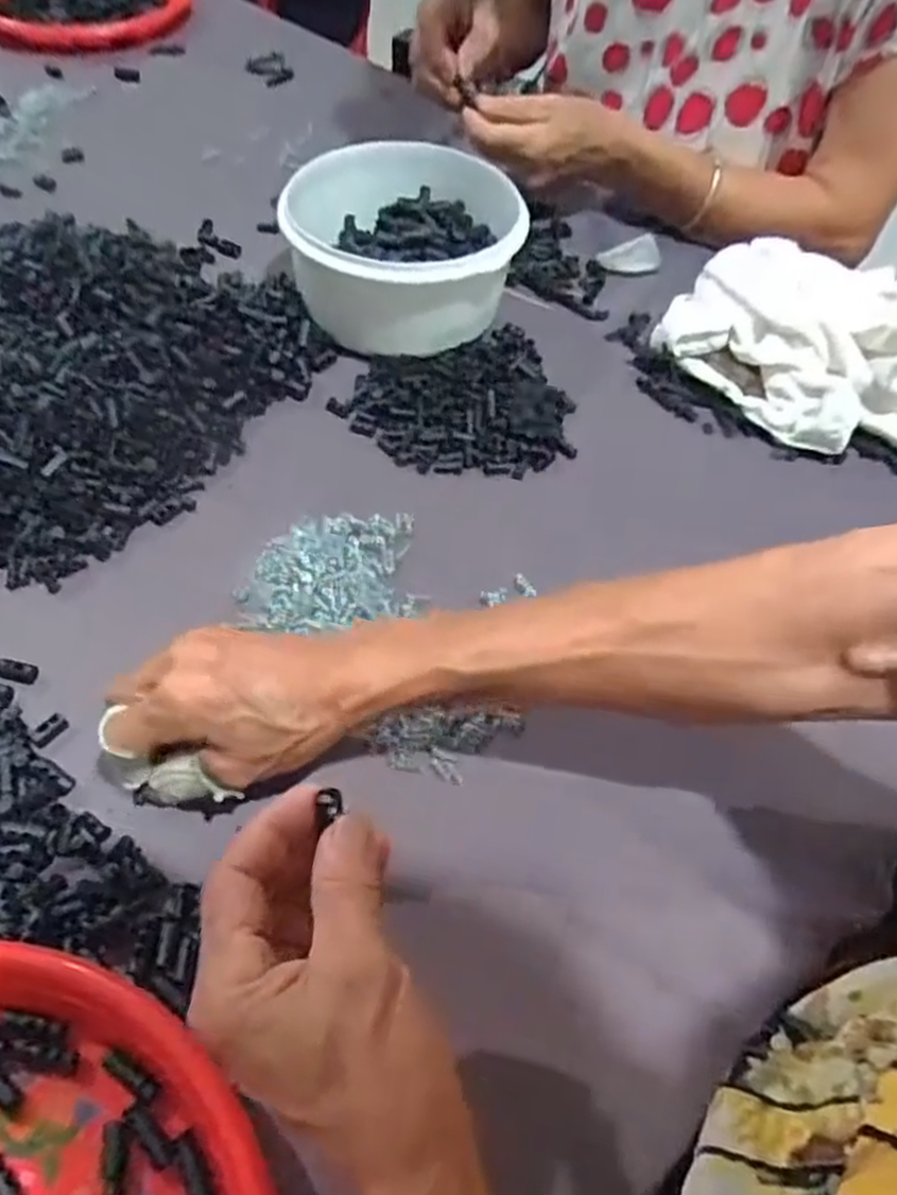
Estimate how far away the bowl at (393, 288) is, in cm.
56.9
